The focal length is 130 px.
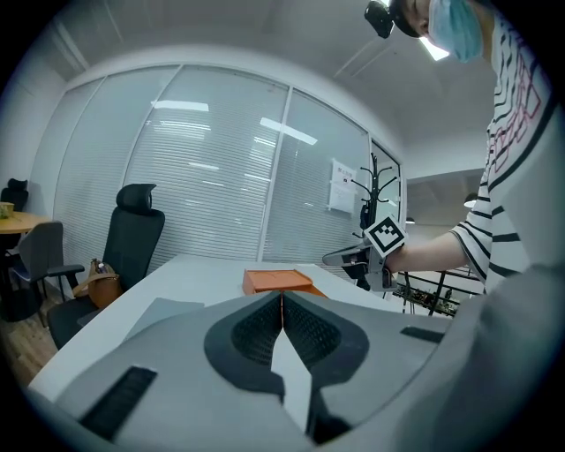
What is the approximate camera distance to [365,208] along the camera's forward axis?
1066 mm

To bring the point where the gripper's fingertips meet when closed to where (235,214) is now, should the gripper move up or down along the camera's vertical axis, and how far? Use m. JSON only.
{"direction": "up", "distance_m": 0.131}

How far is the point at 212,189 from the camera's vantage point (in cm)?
82.6

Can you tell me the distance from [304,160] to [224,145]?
644 millimetres

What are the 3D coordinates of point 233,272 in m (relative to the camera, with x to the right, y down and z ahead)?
(-0.260, 0.248, 0.670)

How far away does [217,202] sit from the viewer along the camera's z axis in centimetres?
84.3

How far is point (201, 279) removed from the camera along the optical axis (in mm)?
503

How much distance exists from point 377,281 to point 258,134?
1.138 m

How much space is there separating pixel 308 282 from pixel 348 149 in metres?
1.426

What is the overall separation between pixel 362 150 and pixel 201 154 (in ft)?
5.478

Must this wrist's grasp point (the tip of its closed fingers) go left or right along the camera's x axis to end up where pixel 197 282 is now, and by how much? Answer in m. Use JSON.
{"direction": "left", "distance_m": 0.355}

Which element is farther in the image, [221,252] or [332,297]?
[221,252]

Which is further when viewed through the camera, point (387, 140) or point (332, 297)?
point (387, 140)

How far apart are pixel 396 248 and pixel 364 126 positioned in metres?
1.920

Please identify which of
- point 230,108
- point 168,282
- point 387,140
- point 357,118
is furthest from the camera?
point 387,140

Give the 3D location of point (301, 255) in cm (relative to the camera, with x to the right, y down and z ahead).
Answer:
(16.2, 24.6, 108.8)

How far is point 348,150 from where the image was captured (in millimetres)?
1246

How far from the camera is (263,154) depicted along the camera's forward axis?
93.4 centimetres

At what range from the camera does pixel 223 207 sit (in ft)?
2.818

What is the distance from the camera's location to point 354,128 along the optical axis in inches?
50.94

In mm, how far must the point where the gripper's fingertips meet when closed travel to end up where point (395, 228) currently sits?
238

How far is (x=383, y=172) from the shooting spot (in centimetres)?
161.8

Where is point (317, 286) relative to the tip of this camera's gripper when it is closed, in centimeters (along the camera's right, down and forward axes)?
(17.3, 25.7, 52.8)

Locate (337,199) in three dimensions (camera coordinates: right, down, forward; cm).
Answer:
(52.6, -24.8, 119.4)

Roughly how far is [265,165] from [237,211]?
0.399 m

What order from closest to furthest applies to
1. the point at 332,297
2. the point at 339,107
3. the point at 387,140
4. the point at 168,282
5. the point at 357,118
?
the point at 168,282
the point at 332,297
the point at 339,107
the point at 357,118
the point at 387,140

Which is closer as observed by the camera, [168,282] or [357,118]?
[168,282]
